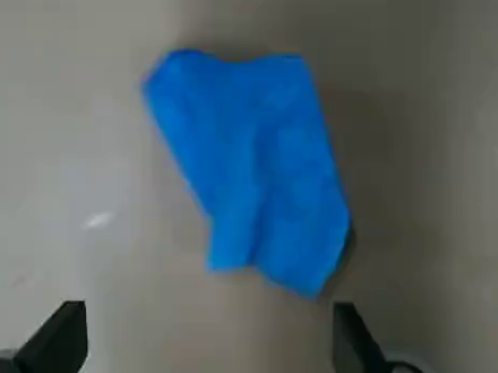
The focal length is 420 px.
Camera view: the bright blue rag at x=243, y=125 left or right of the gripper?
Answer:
right
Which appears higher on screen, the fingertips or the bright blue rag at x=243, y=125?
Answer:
the bright blue rag at x=243, y=125
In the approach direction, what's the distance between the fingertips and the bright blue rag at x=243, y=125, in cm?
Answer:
13
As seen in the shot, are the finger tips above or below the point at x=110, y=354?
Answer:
above
